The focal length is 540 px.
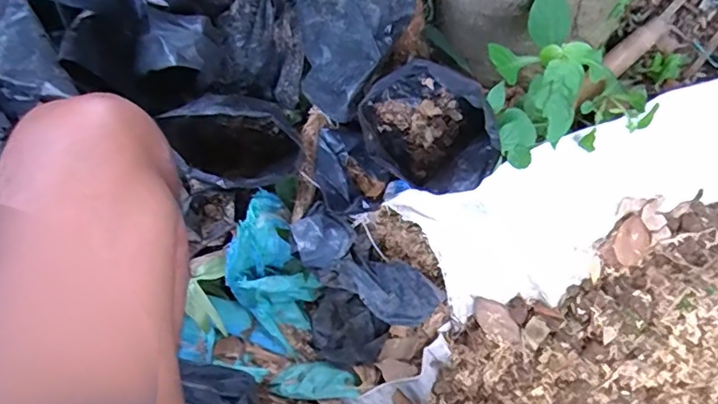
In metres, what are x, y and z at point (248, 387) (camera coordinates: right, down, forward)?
(-0.133, 0.223, 0.656)

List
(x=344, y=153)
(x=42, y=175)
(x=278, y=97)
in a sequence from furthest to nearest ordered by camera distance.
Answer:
(x=278, y=97) > (x=344, y=153) > (x=42, y=175)

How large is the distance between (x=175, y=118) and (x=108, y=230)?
0.233 metres

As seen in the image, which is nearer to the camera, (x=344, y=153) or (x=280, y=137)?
(x=344, y=153)

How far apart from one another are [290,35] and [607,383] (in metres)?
0.547

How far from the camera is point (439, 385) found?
64.3 cm

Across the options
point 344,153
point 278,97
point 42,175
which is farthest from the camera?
point 278,97

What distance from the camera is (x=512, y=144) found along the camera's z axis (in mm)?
545

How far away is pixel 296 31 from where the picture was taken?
0.655 metres

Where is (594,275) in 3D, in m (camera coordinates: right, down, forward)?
(0.280, 0.087, 0.647)

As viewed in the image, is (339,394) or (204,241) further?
(204,241)

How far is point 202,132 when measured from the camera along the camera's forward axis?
697 millimetres

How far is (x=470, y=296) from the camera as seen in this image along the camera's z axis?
660 mm

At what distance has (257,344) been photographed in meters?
0.696

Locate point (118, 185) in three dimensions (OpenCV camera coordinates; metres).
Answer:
(-0.165, -0.012, 0.373)

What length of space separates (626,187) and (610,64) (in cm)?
14.4

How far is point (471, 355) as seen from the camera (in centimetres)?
64.8

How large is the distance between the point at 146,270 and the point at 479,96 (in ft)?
1.067

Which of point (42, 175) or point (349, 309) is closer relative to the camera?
point (42, 175)

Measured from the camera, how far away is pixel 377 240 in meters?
0.672

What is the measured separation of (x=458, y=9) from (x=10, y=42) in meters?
0.517

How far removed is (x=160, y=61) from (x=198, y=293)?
0.890ft

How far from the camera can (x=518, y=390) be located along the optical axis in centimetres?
63.1
